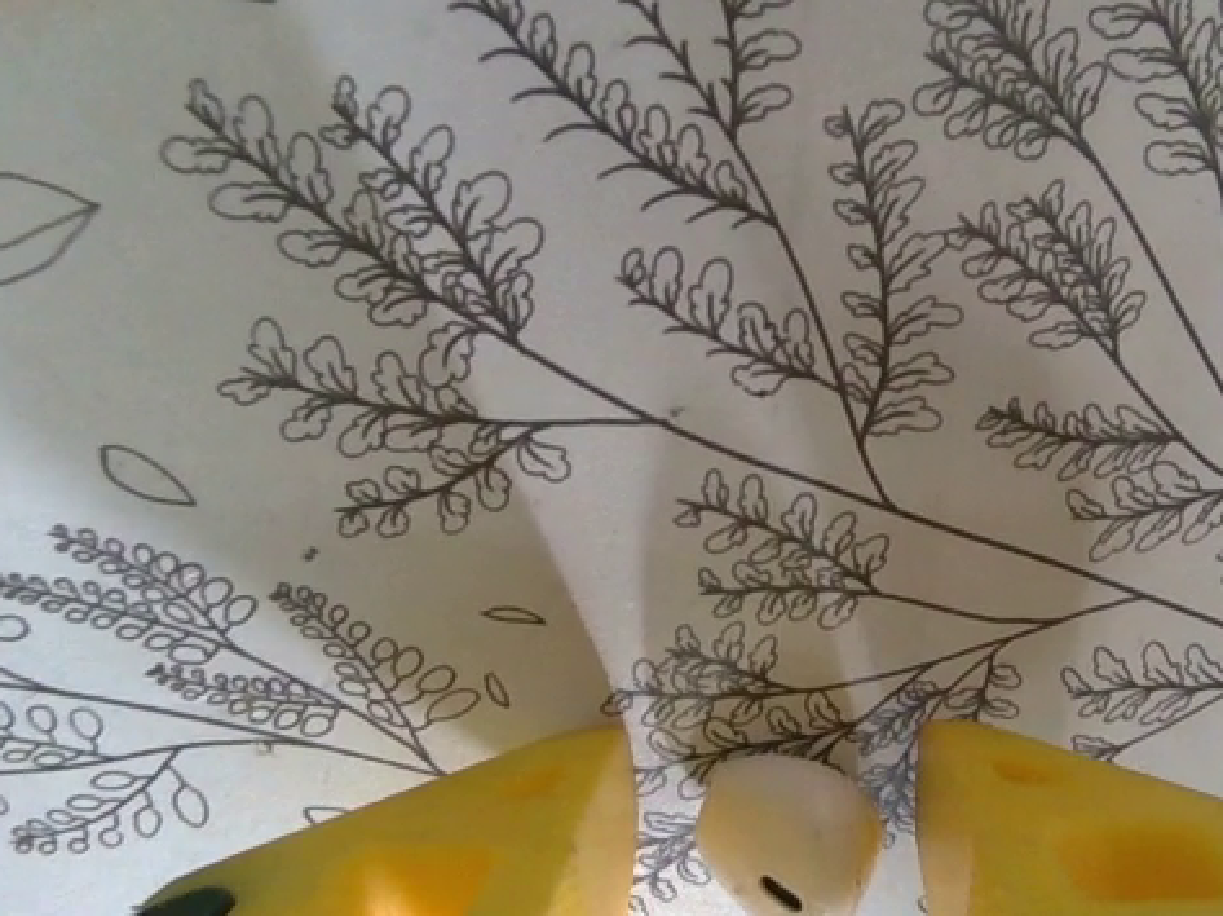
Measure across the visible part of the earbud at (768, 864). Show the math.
Actual size ≈ 1.6 cm
Edge pixels: (695, 835), (860, 902)
Size in the image = √((860 - 695)² + (902 - 835)²) = 178 px
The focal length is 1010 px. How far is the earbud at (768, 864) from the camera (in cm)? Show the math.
Distance from the camera = focal length × actual size / size in the image = 1010 × 1.6 / 178 = 9.1 cm
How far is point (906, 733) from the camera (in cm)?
9.5
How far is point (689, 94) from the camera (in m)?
0.068
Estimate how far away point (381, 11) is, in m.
0.063
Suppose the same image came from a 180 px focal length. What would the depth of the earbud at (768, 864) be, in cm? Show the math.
Distance from the camera = focal length × actual size / size in the image = 180 × 1.6 / 178 = 1.6 cm
